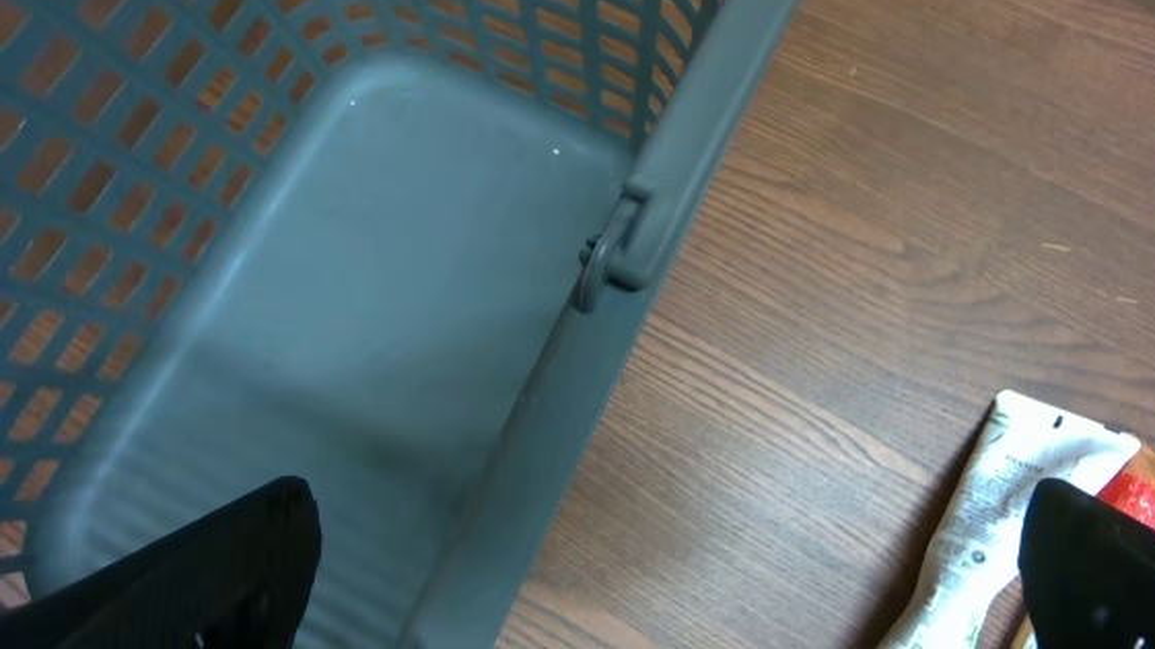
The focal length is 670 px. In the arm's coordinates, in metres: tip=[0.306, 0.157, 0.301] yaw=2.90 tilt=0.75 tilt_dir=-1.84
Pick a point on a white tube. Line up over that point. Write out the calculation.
White tube: pixel (1040, 443)
Going straight down, the gripper lands at: (644, 490)
Gap right in the picture ≈ 0.217 m
Gap up in the picture ≈ 0.027 m
Picture right, in the arm's axes = (cos(yaw), sin(yaw)) = (cos(2.90), sin(2.90)) = (-0.971, 0.239)
Picture up, in the arm's axes = (-sin(yaw), cos(yaw)) = (-0.239, -0.971)
Move = gap right × picture right + gap up × picture up = 0.217 × (-0.971, 0.239) + 0.027 × (-0.239, -0.971) = (-0.217, 0.026) m
Goal = tip + move = (0.306, 0.157) + (-0.217, 0.026) = (0.089, 0.183) m
Distance to move = √((-0.217)² + 0.026²) = 0.219 m
Lined up before the move (within 0.02 m)? 0.219 ≥ 0.02, so no
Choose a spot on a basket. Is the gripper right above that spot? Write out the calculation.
Basket: pixel (367, 114)
Going straight down, the gripper lands at: (644, 490)
Gap right in the picture ≈ -0.181 m
Gap up in the picture ≈ 0.224 m
Picture right, in the arm's axes = (cos(yaw), sin(yaw)) = (cos(2.90), sin(2.90)) = (-0.971, 0.239)
Picture up, in the arm's axes = (-sin(yaw), cos(yaw)) = (-0.239, -0.971)
Move = gap right × picture right + gap up × picture up = -0.181 × (-0.971, 0.239) + 0.224 × (-0.239, -0.971) = (0.122, -0.261) m
Goal = tip + move = (0.306, 0.157) + (0.122, -0.261) = (0.428, -0.104) m
Distance to move = √(0.122² + (-0.261)²) = 0.288 m
Lined up (within 0.02 m)? 0.288 ≥ 0.02, so no
